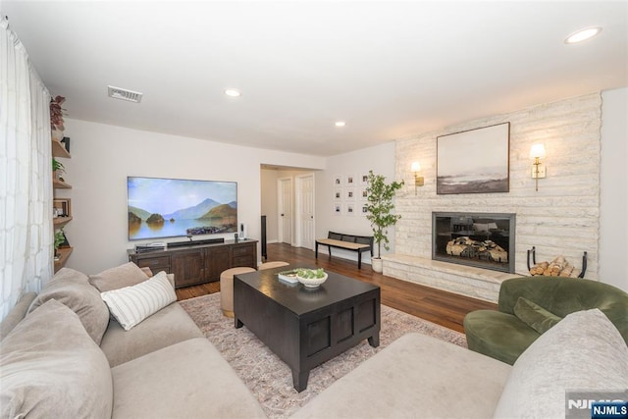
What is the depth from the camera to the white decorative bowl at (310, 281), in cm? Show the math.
Opposite edges: (296, 277), (327, 278)
Real size parallel to the image plane ≈ 27.0 cm
Size in pixels = sqrt((327 - 296)^2 + (278 - 277)^2) = 31 px
Focal length ≈ 260 px
Distance = focal length * real size / size in pixels = 260 * 27.0 / 31 = 226.5 cm
